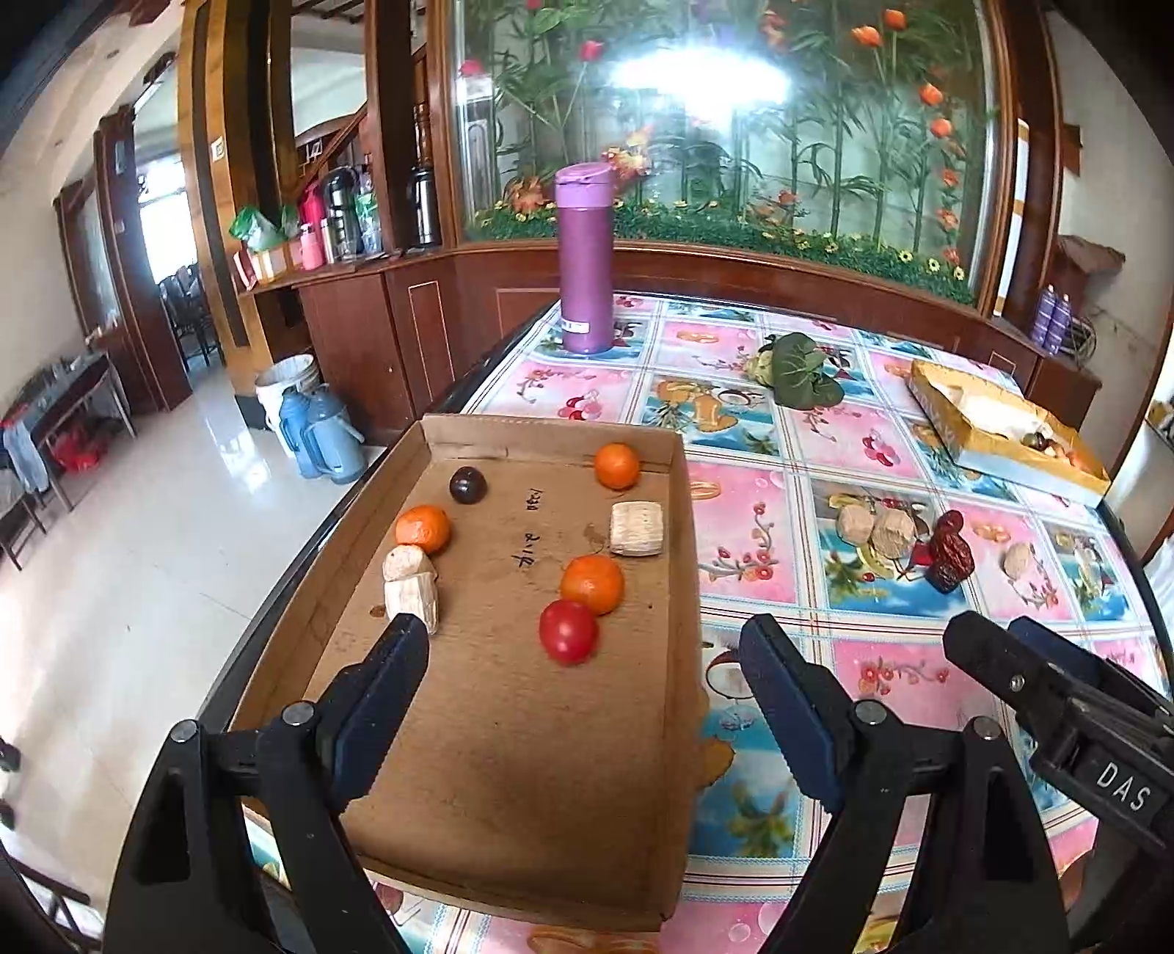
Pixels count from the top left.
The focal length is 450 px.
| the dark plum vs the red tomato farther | dark plum |
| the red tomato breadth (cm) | 3 |
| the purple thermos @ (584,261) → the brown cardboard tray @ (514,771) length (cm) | 46 |
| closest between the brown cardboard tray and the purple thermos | brown cardboard tray |
